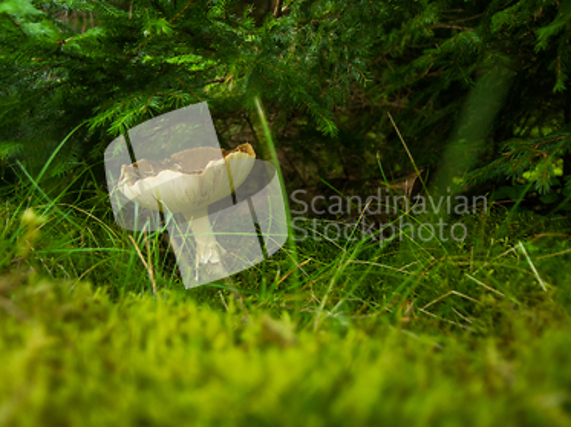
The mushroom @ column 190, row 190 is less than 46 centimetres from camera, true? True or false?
true
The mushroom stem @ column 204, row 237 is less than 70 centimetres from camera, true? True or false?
true
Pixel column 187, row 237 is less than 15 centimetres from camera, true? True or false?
false
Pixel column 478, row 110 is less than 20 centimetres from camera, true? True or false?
false
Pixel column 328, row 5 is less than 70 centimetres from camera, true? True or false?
true
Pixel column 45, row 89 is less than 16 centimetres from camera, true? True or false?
false
